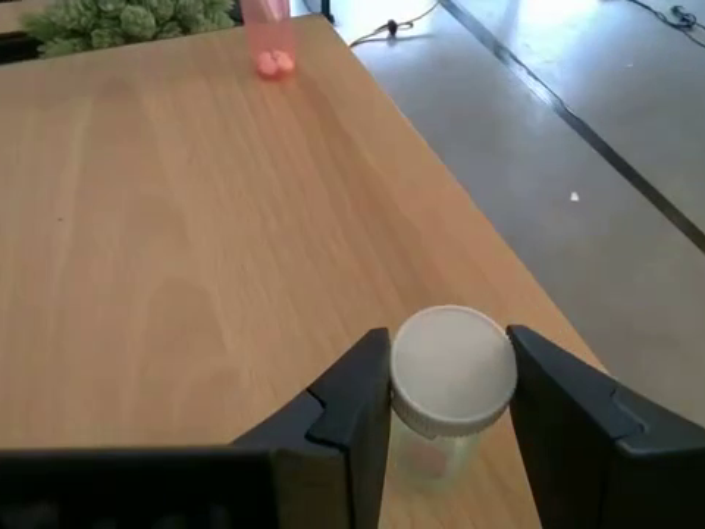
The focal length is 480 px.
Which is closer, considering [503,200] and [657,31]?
[503,200]

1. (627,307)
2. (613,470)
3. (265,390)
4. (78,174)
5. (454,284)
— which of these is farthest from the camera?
(627,307)

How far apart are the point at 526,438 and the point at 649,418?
0.091ft

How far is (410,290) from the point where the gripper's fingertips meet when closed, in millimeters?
68

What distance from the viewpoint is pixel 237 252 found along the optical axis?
0.613ft

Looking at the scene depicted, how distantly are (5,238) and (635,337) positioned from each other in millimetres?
1364

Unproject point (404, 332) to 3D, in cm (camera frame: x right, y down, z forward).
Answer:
(1.1, 1.4, 9.4)

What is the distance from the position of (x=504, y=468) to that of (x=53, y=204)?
0.195 m

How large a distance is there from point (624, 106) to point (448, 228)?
2.030 meters

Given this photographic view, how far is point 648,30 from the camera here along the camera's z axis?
2.152m

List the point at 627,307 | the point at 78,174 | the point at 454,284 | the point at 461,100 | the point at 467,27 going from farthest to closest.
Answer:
the point at 467,27 → the point at 461,100 → the point at 627,307 → the point at 78,174 → the point at 454,284

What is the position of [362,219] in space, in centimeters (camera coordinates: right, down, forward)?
(0.5, -1.8, 19.5)

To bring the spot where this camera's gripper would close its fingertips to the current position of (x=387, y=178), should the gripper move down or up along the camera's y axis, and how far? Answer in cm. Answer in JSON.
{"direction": "up", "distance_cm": 5.6}

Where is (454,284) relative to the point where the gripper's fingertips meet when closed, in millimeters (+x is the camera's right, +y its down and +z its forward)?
(15, -11, 68)

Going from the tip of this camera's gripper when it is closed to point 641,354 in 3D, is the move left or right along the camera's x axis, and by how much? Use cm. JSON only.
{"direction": "right", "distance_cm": 73.8}

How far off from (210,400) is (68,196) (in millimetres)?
113

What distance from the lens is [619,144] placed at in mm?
1667

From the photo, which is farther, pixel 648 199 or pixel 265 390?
pixel 648 199

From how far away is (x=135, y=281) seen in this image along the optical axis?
18.0 cm

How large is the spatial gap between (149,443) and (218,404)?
0.84 inches

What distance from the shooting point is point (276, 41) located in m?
0.248

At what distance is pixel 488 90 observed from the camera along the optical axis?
185.1 cm

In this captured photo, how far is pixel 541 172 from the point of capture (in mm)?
1577

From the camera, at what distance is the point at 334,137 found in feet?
0.741

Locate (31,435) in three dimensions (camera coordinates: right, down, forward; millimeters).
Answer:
(-93, 50, 149)

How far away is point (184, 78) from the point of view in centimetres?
25.5
